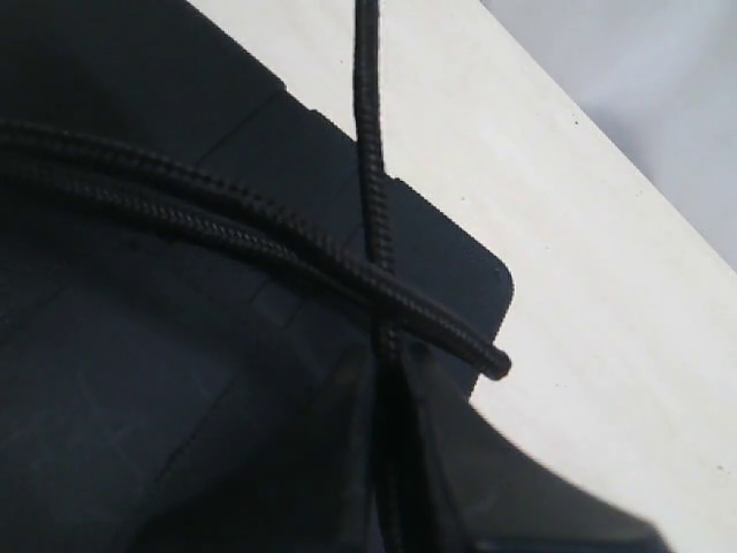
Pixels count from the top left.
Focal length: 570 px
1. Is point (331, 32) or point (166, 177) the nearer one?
Point (166, 177) is closest.
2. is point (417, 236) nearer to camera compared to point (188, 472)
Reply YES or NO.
NO
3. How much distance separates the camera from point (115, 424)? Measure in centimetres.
Approximately 12.7 centimetres.
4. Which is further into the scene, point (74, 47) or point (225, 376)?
point (74, 47)
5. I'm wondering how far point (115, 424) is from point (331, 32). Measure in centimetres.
Just about 26.7 centimetres.
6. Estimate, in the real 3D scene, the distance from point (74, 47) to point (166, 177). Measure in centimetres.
Just about 7.8 centimetres.
